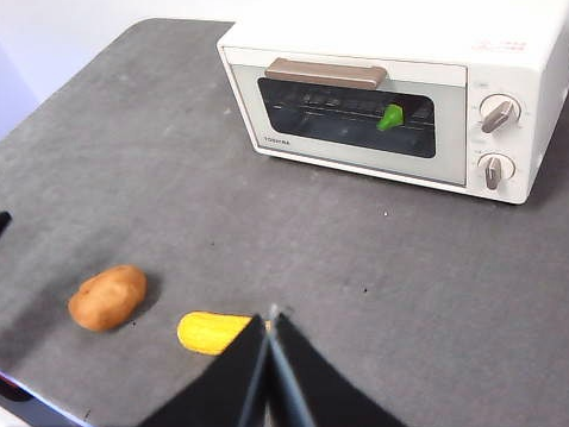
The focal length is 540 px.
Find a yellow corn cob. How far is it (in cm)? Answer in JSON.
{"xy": [205, 332], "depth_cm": 56.9}
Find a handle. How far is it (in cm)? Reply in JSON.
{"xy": [329, 75], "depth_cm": 55.9}
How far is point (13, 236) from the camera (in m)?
0.811
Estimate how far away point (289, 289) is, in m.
0.626
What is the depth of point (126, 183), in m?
0.831
